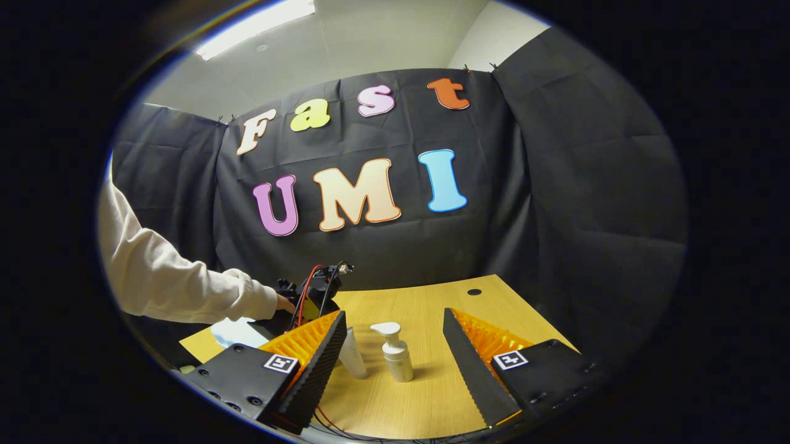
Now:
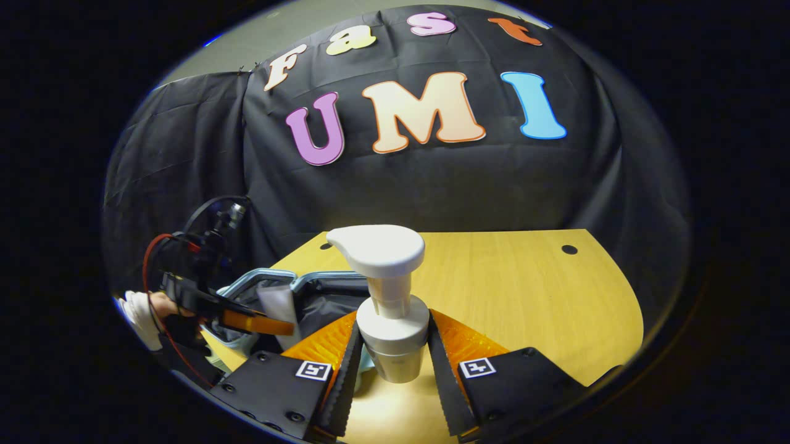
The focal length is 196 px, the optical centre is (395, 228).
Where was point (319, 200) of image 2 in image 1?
[276, 265]
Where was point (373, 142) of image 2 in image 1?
[319, 221]
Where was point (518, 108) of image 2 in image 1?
[427, 187]
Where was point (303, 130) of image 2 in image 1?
[266, 204]
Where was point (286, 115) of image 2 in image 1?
[253, 185]
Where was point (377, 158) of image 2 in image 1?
[322, 234]
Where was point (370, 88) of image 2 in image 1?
[319, 174]
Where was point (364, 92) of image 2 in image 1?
[315, 177]
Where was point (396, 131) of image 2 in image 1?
[336, 213]
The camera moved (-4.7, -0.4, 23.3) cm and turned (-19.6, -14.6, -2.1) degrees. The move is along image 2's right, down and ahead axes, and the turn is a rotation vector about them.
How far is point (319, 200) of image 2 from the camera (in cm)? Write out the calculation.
Same point in image 1: (276, 265)
Lens distortion: too large to triangulate
Estimated depth ≈ 80.1 cm
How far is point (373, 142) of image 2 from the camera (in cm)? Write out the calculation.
Same point in image 1: (319, 221)
Lens distortion: too large to triangulate
Estimated depth ≈ 62.2 cm
